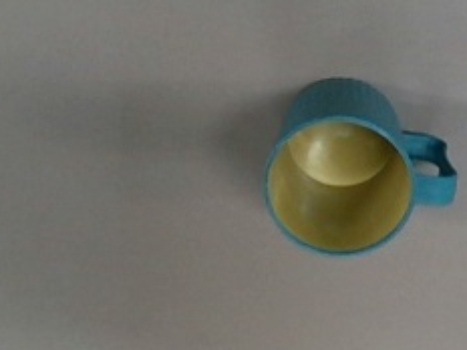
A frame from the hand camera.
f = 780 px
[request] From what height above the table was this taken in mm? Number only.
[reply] 481
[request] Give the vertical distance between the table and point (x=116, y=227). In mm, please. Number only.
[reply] 0
